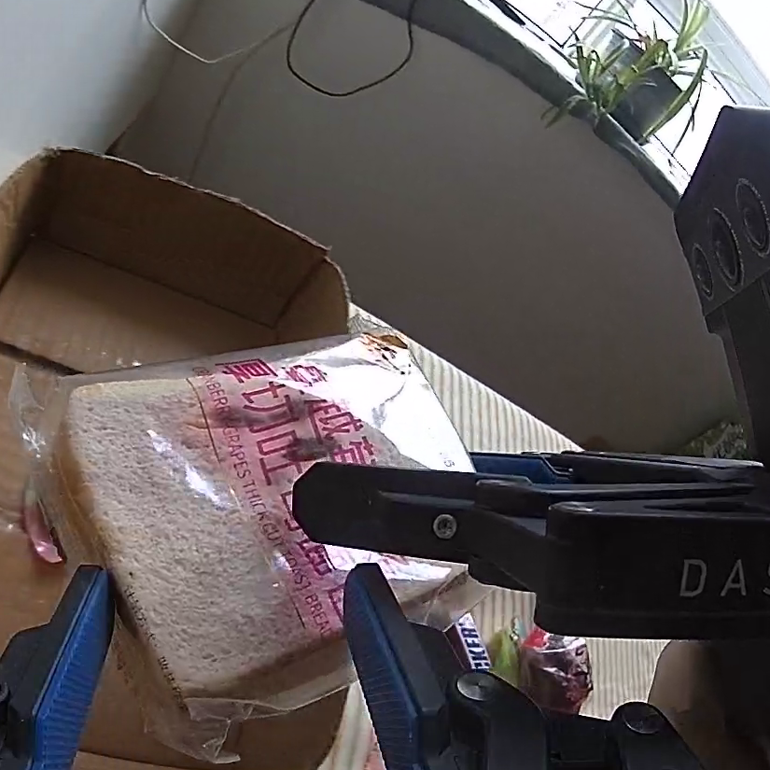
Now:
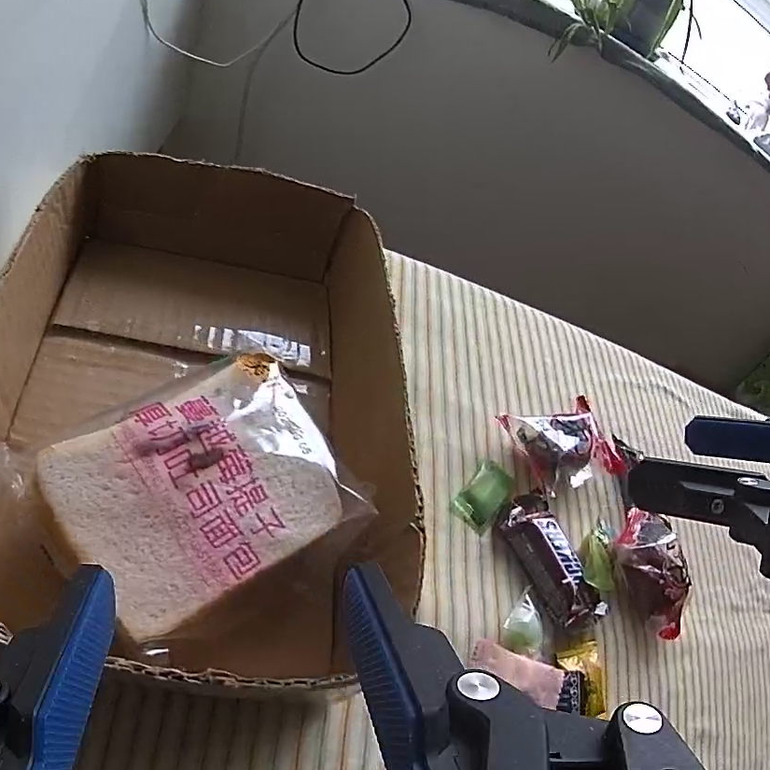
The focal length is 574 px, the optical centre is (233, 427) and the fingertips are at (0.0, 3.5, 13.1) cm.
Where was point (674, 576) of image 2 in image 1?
[577, 681]
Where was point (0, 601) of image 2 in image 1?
out of view
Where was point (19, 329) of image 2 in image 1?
out of view
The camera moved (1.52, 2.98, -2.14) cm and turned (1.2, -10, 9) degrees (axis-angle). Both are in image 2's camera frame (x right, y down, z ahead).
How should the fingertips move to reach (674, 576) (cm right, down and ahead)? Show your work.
Match in image 1: (577, 681)
Lens distortion: too large to triangulate
Depth ≈ 23.4 cm
Right of the camera ≈ 23.8 cm
Down from the camera ≈ 8.0 cm
From the fingertips = (right, down, depth) - fingertips = (23.8, 8.0, 23.4) - (0.0, 3.5, 13.1) = (23.8, 4.5, 10.3) cm
Between the fingers? no
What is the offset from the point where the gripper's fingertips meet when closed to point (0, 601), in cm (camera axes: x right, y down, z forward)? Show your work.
Match in image 1: out of view, so can't triangulate
Depth ≈ 19.9 cm
Right of the camera ≈ -8.9 cm
Down from the camera ≈ 6.6 cm
From the fingertips = (right, down, depth) - fingertips = (-8.9, 6.6, 19.9) - (0.0, 3.5, 13.1) = (-8.9, 3.1, 6.8) cm
Between the fingers? no
